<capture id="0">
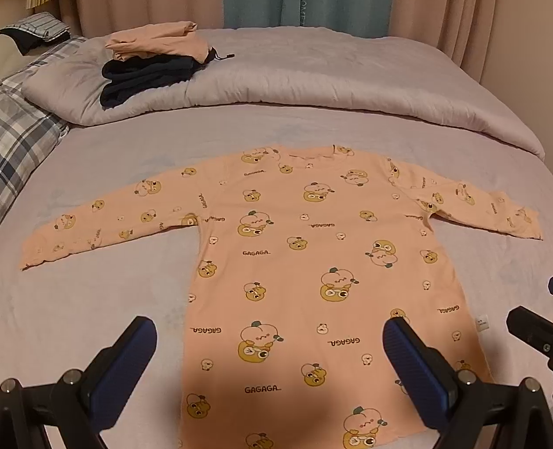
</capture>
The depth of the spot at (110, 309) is 275 millimetres.
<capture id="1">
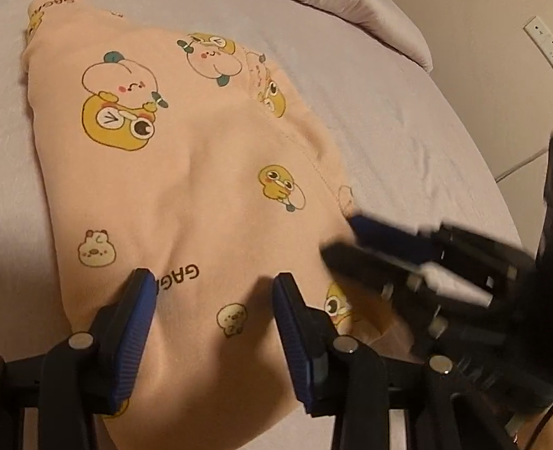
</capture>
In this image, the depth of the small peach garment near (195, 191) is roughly 126 millimetres.
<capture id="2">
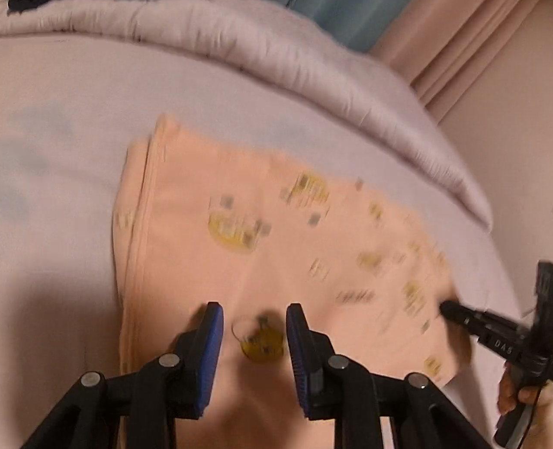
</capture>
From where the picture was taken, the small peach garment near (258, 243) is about 164 millimetres away.
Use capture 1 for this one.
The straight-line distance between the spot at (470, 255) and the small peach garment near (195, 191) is 149 millimetres.
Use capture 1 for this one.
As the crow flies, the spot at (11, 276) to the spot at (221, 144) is 106 millimetres.
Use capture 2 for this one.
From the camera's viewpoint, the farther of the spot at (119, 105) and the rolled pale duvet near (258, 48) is the rolled pale duvet near (258, 48).
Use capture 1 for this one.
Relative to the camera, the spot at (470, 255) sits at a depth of 160 millimetres.
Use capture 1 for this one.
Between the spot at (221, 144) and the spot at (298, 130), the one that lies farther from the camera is the spot at (298, 130).
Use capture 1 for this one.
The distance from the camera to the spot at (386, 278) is 148 millimetres.
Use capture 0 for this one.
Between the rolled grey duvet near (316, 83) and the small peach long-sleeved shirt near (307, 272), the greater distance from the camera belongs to the rolled grey duvet.
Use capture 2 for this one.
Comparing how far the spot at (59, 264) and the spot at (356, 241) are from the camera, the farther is the spot at (356, 241).
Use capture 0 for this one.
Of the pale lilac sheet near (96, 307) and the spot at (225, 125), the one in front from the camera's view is the pale lilac sheet near (96, 307).
